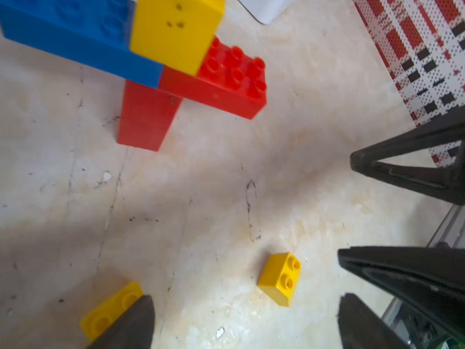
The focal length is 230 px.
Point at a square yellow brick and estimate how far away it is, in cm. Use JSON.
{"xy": [179, 9], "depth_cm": 9.3}
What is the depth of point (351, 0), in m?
0.56
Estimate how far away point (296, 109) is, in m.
0.32
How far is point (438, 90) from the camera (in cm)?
51.9
